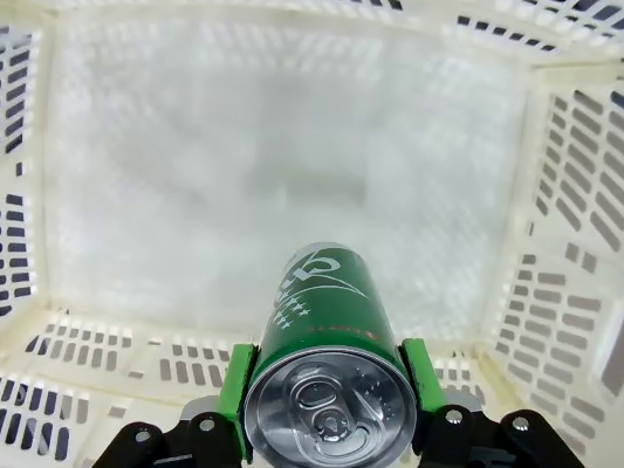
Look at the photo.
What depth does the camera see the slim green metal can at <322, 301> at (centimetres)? Estimated at 14.1 cm.
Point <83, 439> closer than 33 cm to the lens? yep
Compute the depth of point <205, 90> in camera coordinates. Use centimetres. 26.6 cm or so.
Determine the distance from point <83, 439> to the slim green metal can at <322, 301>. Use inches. Around 6.2 in.
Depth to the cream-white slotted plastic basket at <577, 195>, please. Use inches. 8.6 in.
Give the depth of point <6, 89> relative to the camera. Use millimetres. It's 214 mm away.
